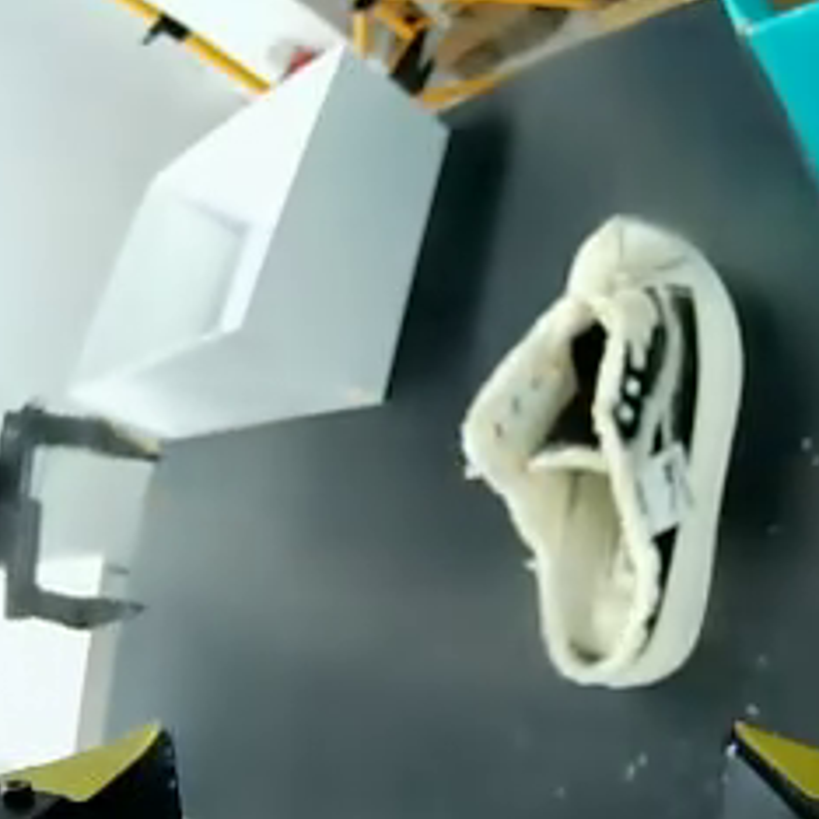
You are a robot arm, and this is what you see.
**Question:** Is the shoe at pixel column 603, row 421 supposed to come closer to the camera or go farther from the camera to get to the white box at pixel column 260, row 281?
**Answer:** Farther.

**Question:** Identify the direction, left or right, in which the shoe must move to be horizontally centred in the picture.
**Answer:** Left.

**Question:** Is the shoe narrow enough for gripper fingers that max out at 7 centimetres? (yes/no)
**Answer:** No.

